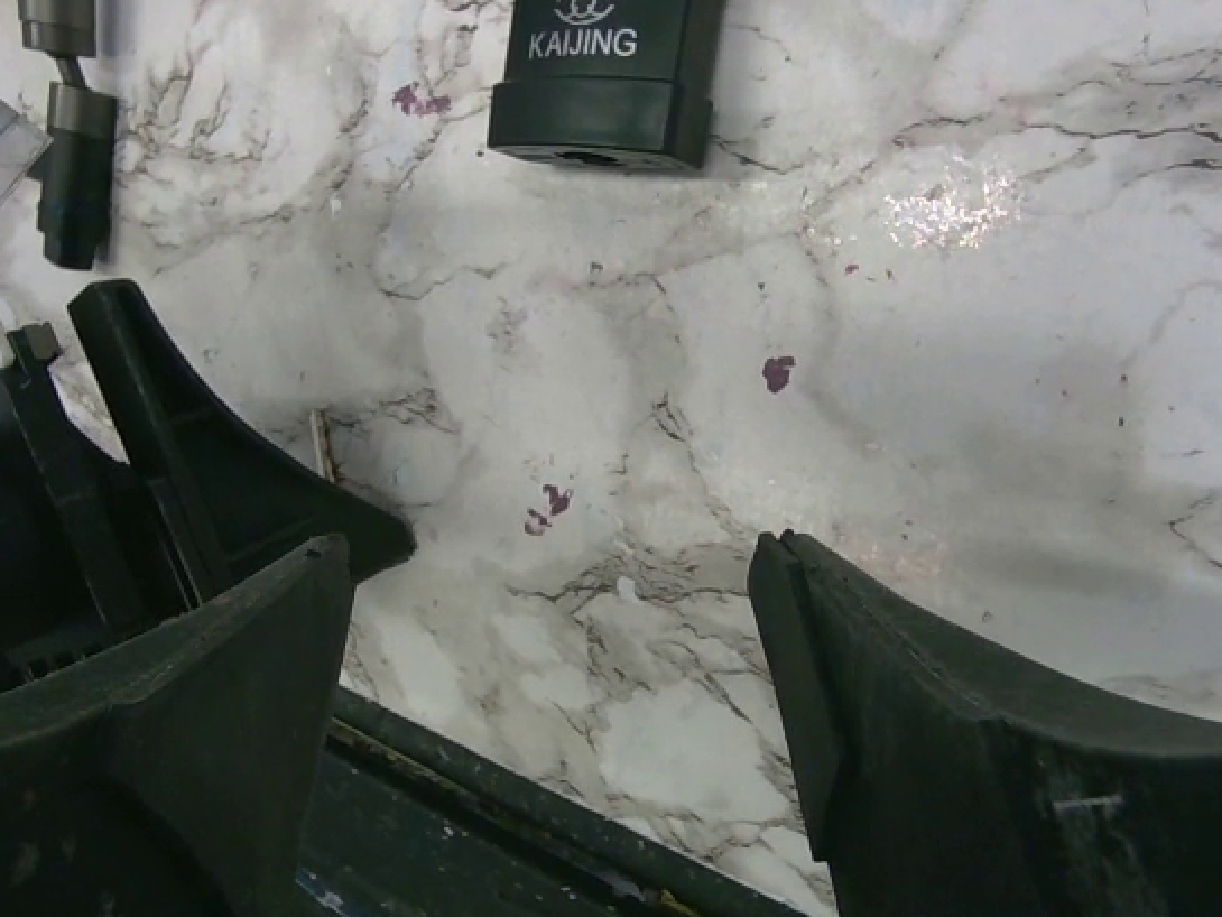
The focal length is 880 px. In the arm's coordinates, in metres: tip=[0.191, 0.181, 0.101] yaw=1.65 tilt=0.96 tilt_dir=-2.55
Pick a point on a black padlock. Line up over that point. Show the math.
Black padlock: pixel (604, 86)
Where the gripper would land: (777, 493)
Offset right in the image ≈ -0.029 m
Offset up in the image ≈ 0.098 m
Image right, in the arm's axes = (cos(yaw), sin(yaw)) = (cos(1.65), sin(1.65)) = (-0.079, 0.997)
Image up, in the arm's axes = (-sin(yaw), cos(yaw)) = (-0.997, -0.079)
Move = offset right * image right + offset up * image up = -0.029 * (-0.079, 0.997) + 0.098 * (-0.997, -0.079) = (-0.095, -0.037) m
Target = tip + move = (0.191, 0.181) + (-0.095, -0.037) = (0.096, 0.144) m
Length of the move = sqrt((-0.095)^2 + (-0.037)^2) = 0.102 m
Lined up already (within 0.02 m)? 0.102 >= 0.02, so no
